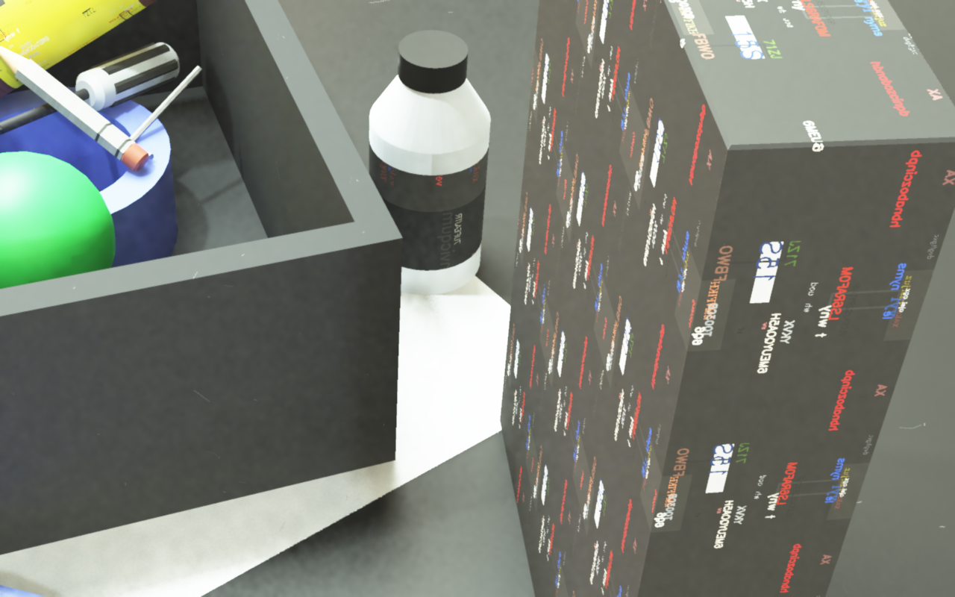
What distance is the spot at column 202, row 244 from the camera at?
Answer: ~73.6cm.
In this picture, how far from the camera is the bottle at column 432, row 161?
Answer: ~67.1cm.
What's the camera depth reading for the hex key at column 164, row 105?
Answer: ~71.8cm.
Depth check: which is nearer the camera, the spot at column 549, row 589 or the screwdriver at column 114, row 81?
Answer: The spot at column 549, row 589.
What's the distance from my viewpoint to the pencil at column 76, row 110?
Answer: ~68.9cm.
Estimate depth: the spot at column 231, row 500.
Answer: ~62.3cm.
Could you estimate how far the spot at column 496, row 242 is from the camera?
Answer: ~75.5cm.
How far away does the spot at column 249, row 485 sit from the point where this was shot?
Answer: ~62.2cm.
